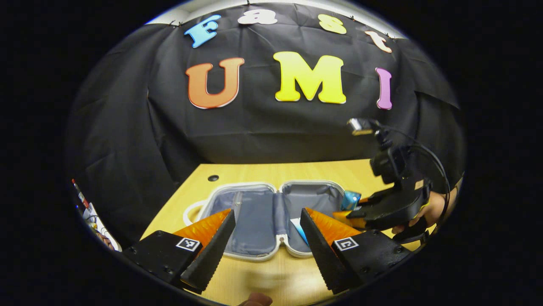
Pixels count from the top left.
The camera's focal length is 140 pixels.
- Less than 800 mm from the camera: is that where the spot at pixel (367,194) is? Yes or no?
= yes
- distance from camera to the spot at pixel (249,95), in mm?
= 545
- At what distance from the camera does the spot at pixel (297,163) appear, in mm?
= 695
